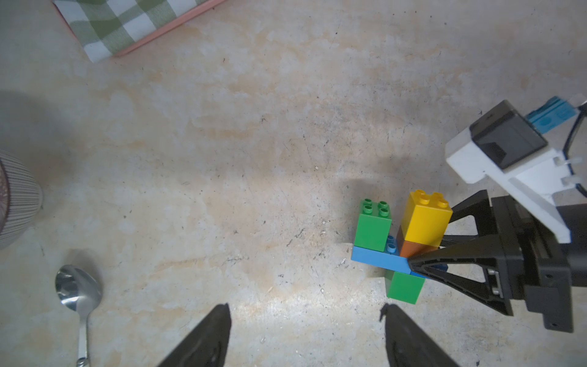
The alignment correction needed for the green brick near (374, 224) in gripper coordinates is 68 mm to the right and 22 mm down.
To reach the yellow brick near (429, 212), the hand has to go right.
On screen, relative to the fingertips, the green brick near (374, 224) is higher.
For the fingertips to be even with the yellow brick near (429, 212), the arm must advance 85 mm.
